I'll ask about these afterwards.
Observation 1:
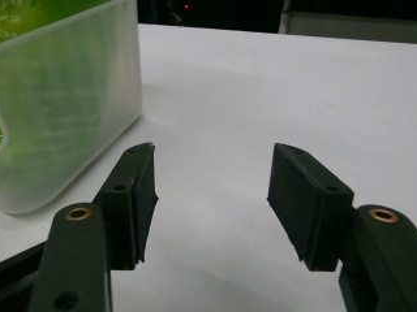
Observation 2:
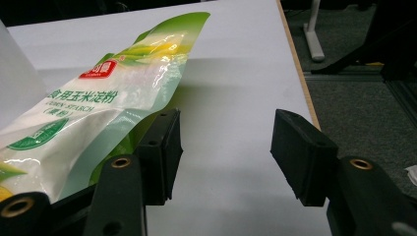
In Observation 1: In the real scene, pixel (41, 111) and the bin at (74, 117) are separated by 2.4 cm, point to point.
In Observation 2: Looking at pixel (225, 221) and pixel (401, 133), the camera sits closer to pixel (225, 221).
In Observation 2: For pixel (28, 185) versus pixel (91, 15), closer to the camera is pixel (28, 185).
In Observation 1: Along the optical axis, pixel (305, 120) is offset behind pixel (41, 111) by 9.7 cm.
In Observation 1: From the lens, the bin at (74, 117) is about 15.2 cm away.
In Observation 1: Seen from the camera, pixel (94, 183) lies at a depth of 17.3 cm.
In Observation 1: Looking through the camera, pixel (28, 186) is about 14.0 cm away.
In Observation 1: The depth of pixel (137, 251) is 7.7 cm.
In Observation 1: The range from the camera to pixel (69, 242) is 5.9 cm.
